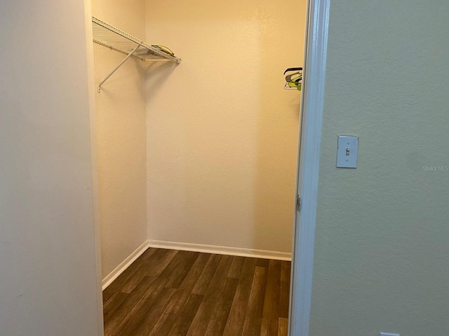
Sanity check: how long is the shelf support brace really? Don't use digits.
Answer:
thirty-seven centimetres
Need to know how long the white switch plate is before moving on. Don't use digits.
Answer:
twelve centimetres
What does the white switch plate measure across? Don't use digits.
Answer:
eight centimetres
Report the depth value at the shelf support brace. Don't use digits.
Answer:
two hundred sixty-nine centimetres
